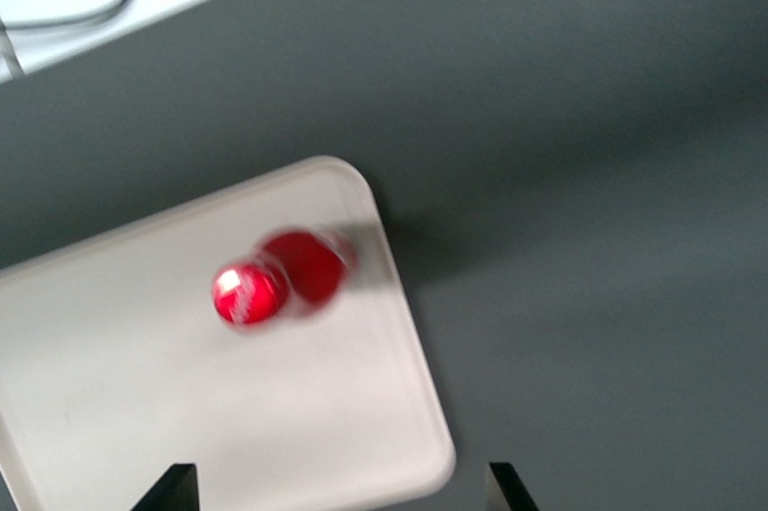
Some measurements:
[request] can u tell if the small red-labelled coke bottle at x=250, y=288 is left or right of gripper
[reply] The answer is left.
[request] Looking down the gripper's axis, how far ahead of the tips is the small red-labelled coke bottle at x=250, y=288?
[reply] Roughly 3.6 centimetres.
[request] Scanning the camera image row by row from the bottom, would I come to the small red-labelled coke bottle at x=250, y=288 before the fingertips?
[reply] No.
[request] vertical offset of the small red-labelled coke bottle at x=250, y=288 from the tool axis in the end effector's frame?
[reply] It's 5.5 centimetres up in the gripper's frame.
